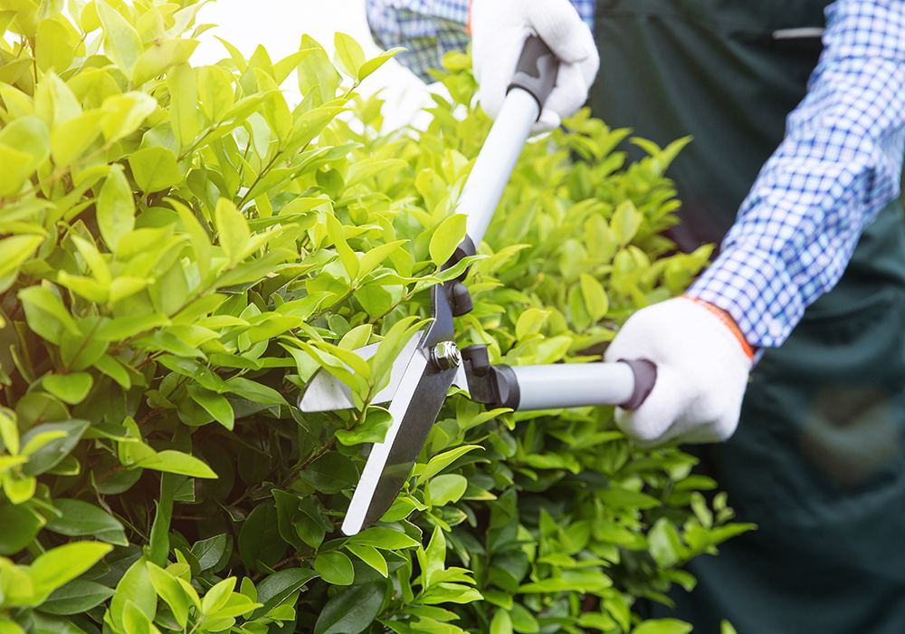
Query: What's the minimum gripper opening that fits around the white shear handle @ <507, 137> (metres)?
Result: Just about 0.027 metres.
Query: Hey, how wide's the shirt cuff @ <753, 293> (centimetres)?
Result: 9.4 centimetres or so.
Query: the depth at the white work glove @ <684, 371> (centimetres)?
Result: Around 64.0 centimetres.
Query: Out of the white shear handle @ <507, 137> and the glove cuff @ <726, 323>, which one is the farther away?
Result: The glove cuff is further away.
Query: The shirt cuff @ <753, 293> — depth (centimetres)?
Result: Roughly 67.4 centimetres.
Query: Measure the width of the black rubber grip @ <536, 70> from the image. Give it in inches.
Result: Looks like 1.4 inches.
